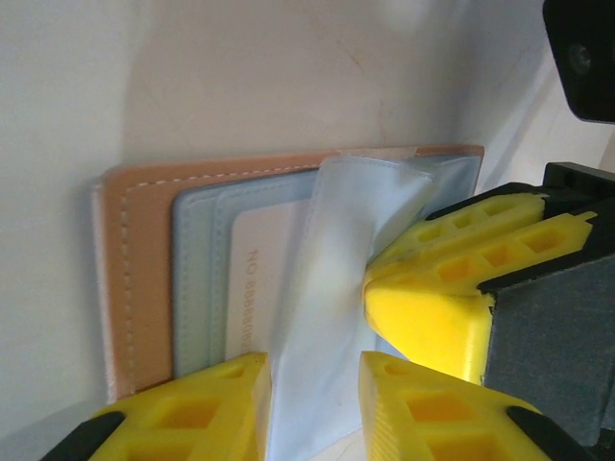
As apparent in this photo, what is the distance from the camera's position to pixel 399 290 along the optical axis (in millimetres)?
106

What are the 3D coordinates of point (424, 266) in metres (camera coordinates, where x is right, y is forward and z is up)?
(0.034, 0.112, -0.011)

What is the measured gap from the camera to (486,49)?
143 millimetres

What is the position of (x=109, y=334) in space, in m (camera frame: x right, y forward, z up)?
(-0.036, 0.068, -0.019)

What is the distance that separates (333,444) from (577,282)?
11.6cm

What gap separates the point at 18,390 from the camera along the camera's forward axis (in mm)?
62

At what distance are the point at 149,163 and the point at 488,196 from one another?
0.386 ft

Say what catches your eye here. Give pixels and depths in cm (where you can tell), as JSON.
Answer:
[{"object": "pale thin plastic credit card", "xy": [252, 289], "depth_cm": 9.0}, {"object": "clear-grey plastic pocket sleeve", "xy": [332, 250]}]

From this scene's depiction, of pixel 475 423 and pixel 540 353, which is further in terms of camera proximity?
pixel 540 353

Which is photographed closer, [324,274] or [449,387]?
[449,387]

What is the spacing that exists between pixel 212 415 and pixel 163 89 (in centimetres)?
6.0

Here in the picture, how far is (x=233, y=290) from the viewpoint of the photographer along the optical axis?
0.085 meters

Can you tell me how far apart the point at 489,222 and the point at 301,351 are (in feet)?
0.235

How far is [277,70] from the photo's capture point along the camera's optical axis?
0.256 feet

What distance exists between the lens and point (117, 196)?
0.205 ft

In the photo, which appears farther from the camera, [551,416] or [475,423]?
[551,416]

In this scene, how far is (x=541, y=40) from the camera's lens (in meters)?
0.182

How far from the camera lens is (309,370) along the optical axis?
0.381 feet
